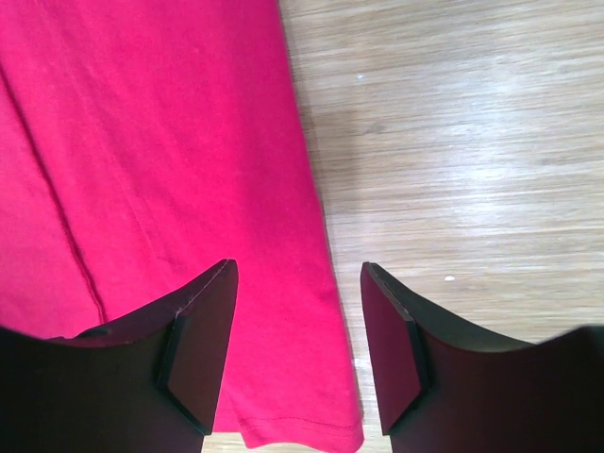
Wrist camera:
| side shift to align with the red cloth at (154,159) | Left 8 centimeters. |
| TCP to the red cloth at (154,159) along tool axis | 7 centimeters. |
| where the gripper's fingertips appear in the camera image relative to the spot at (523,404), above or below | Above. |
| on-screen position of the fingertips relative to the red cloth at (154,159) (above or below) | Below. |
